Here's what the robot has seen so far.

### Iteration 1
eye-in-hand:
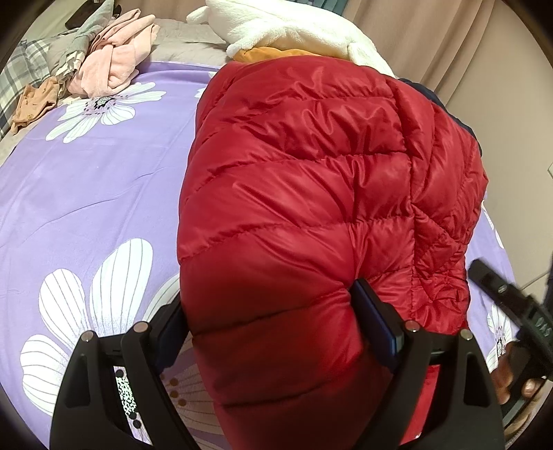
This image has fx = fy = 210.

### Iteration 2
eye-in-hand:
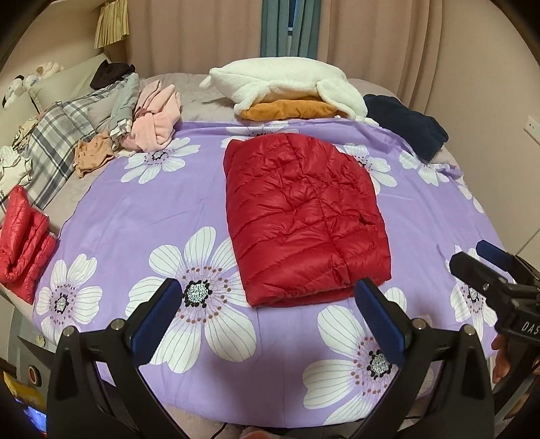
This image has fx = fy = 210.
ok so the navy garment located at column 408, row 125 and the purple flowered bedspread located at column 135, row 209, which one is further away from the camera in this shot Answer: navy garment
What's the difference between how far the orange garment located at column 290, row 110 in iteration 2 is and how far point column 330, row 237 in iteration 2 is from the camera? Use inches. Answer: 13.8
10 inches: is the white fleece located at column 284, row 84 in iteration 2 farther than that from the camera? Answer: yes
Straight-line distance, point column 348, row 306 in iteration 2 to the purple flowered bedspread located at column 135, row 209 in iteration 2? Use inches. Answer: 19.0
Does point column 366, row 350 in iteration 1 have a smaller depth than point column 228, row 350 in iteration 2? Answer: yes
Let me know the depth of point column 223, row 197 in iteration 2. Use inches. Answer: 17.7
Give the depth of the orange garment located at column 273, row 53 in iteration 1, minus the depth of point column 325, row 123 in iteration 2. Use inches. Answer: -10.4
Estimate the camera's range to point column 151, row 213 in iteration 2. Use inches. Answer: 15.9
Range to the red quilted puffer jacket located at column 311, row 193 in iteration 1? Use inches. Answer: 3.4
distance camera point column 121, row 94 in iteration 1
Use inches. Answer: 11.3
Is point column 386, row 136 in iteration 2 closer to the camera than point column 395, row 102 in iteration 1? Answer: no
